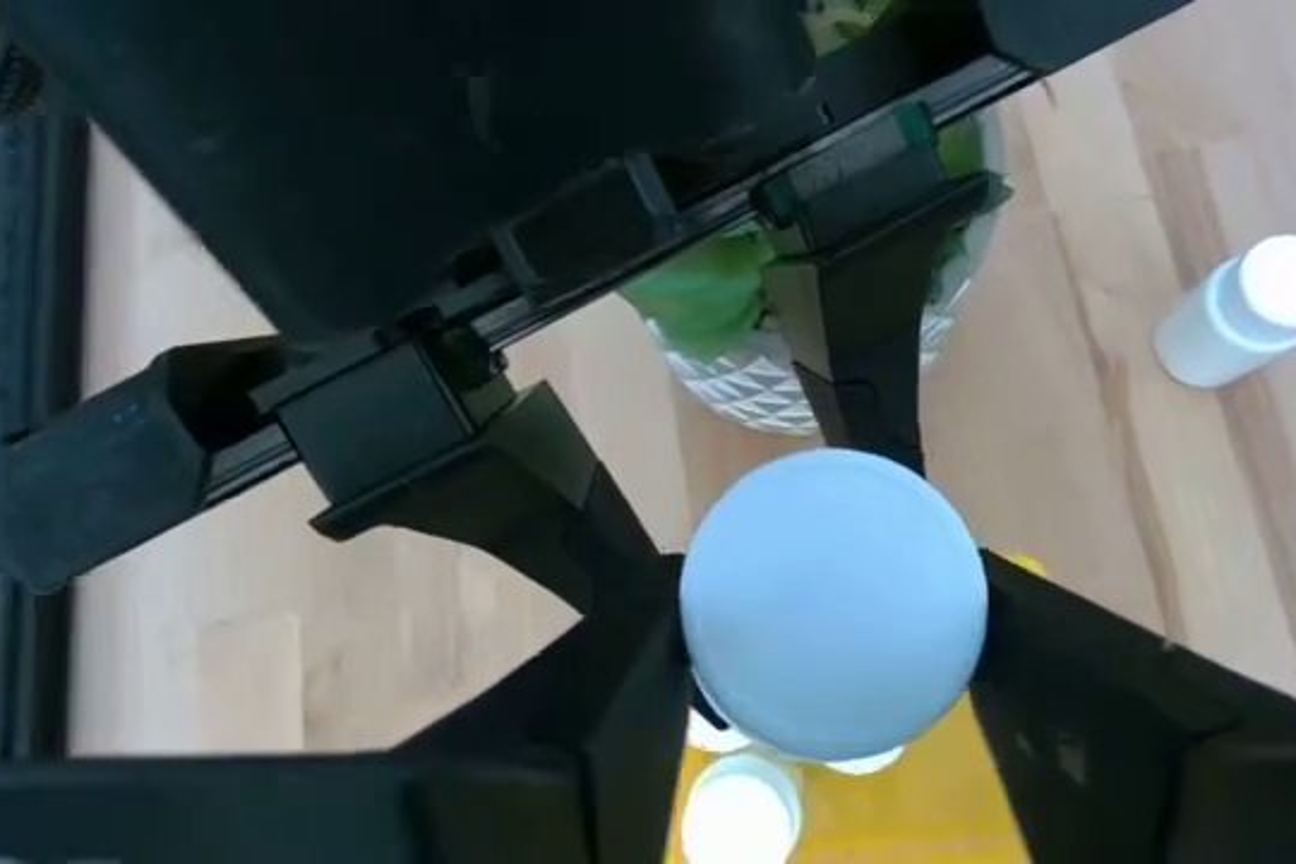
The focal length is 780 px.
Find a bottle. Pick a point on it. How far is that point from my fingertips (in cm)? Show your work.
Where the fingertips would meet: at (817, 580), depth: about 11.0 cm
Bottle: at (1249, 315), depth: about 28.0 cm
Forward = object depth - fingertip depth = 28.0 - 11.0 = 17.0 cm
Right of the fingertips: about 17.3 cm
Down from the fingertips: about -6.6 cm
Total distance = sqrt(forward^2 + right^2 + down^2) = sqrt(17.0^2 + 17.3^2 + (-6.6)^2) = 25.1 cm
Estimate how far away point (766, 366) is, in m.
0.242
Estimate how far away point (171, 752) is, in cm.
34.9
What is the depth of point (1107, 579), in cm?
32.3
